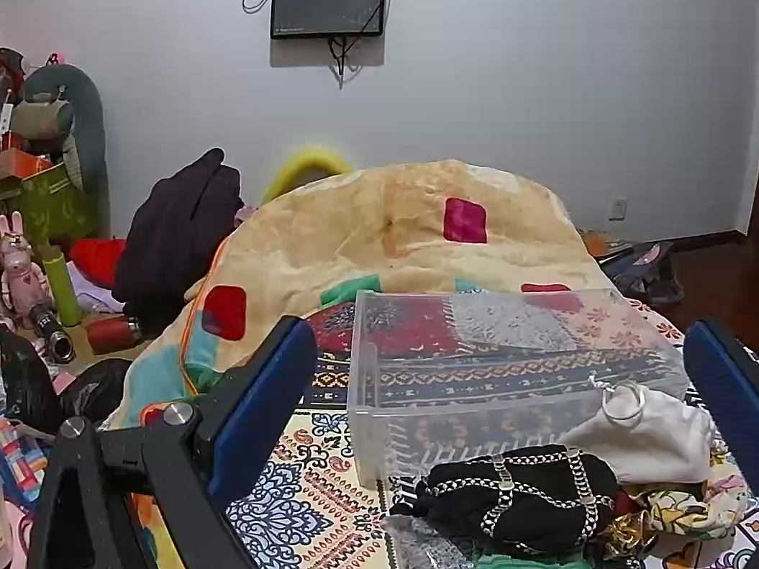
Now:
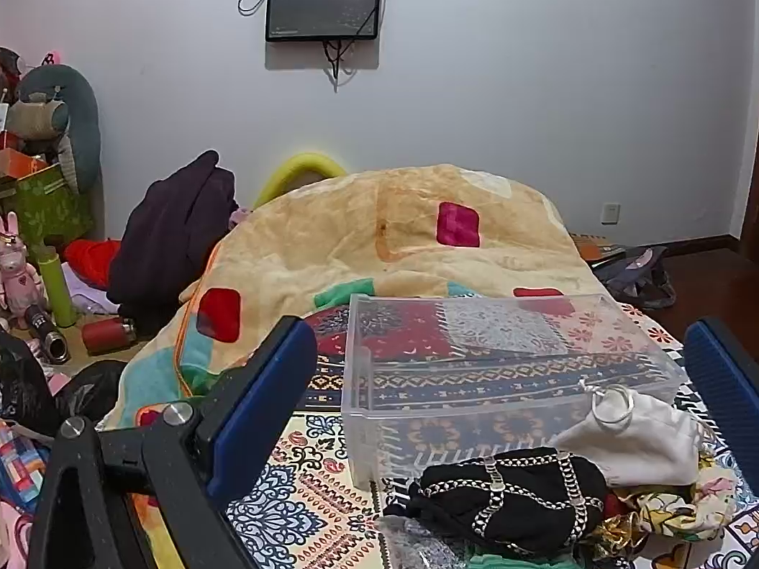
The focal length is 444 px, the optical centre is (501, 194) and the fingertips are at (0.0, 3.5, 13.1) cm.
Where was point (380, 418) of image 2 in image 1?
[386, 415]
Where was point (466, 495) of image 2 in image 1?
[474, 494]
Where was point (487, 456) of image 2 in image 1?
[495, 454]
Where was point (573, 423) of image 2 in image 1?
[582, 420]
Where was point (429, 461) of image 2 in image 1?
[437, 459]
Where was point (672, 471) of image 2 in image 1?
[683, 468]
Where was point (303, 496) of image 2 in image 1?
[309, 495]
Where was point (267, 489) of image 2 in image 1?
[273, 488]
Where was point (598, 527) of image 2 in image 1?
[608, 526]
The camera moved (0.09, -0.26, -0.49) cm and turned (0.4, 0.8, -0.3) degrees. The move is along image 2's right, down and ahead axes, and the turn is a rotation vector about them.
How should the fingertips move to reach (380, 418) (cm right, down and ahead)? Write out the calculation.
Same point in image 1: (386, 415)
Lens distortion: too large to triangulate
Depth: about 24.1 cm
Right of the camera: about -7.5 cm
Down from the camera: about 13.8 cm
Offset = (right, down, depth) - fingertips = (-7.5, 13.8, 24.1) - (0.0, 3.5, 13.1) = (-7.5, 10.3, 11.0) cm
Between the fingers? no
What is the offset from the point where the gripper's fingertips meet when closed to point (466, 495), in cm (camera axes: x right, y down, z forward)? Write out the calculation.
Same point in image 1: (474, 494)
Lens distortion: too large to triangulate
Depth: about 19.9 cm
Right of the camera: about -1.9 cm
Down from the camera: about 16.3 cm
Offset = (right, down, depth) - fingertips = (-1.9, 16.3, 19.9) - (0.0, 3.5, 13.1) = (-1.9, 12.8, 6.8) cm
Between the fingers? no
